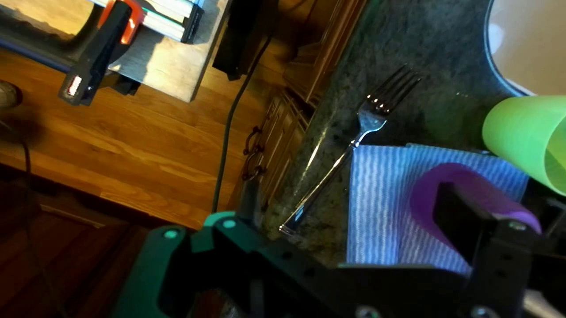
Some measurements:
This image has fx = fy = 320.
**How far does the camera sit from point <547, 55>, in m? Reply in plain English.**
Point <547, 55> appears at a camera distance of 0.309 m.

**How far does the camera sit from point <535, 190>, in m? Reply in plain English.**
Point <535, 190> appears at a camera distance of 0.335 m.

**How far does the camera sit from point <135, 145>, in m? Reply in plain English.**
Point <135, 145> appears at a camera distance of 1.258 m.

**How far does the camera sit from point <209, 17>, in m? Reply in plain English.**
Point <209, 17> appears at a camera distance of 0.340 m.

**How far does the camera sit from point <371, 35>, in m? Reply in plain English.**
Point <371, 35> appears at a camera distance of 0.281 m.

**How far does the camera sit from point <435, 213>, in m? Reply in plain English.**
Point <435, 213> appears at a camera distance of 0.159 m.

